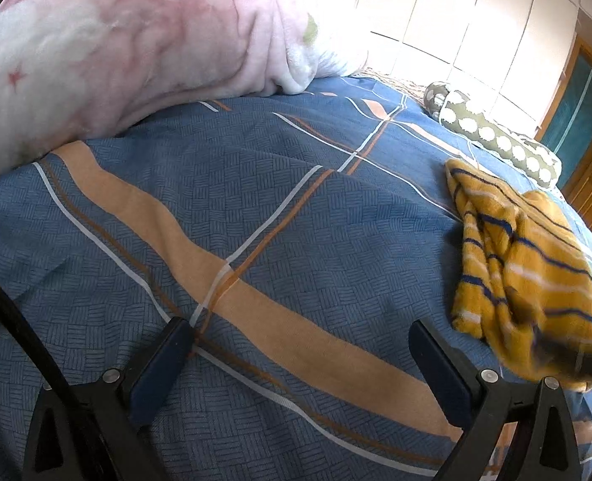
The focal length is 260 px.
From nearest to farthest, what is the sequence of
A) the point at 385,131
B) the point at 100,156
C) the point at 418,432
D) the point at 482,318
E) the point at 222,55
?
the point at 418,432
the point at 482,318
the point at 100,156
the point at 222,55
the point at 385,131

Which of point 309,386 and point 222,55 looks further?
point 222,55

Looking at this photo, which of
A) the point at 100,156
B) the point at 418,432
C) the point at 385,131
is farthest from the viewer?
the point at 385,131

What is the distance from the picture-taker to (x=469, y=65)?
1.262 metres

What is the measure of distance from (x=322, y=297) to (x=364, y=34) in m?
0.657

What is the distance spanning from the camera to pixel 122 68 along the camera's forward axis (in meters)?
0.124

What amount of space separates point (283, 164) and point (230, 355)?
0.425 feet

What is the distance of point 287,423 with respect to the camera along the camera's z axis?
8.1cm

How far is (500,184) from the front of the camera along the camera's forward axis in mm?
193

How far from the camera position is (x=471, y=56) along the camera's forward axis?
1204 millimetres

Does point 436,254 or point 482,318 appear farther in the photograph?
point 436,254

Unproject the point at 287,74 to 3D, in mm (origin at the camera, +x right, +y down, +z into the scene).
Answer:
(-12, -215, 284)

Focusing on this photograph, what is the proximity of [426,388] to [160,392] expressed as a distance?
0.119 m

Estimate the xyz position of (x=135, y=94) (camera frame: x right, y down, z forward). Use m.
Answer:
(-0.133, -0.121, 0.156)

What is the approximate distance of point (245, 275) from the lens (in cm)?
12.6

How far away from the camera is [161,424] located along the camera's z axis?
0.067 m

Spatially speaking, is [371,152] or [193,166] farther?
[371,152]

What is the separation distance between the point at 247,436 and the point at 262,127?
0.744 feet

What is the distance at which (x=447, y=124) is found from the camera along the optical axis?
0.467 m

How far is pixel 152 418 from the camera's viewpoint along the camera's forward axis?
2.37 inches

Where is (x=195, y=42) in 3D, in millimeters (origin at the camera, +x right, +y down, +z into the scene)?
(-88, -172, 162)

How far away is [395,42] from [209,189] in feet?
6.796

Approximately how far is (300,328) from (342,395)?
0.037 metres
